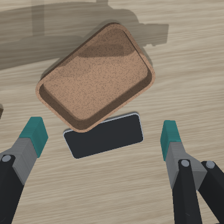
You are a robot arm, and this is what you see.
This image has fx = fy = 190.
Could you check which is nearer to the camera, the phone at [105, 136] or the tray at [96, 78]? tray
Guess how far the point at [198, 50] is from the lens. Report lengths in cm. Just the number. 31.8
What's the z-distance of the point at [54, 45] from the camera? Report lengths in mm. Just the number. 297
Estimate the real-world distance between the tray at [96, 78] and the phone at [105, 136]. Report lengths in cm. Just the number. 11.7
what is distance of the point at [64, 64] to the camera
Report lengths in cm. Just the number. 28.1
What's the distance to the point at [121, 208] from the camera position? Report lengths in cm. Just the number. 50.4
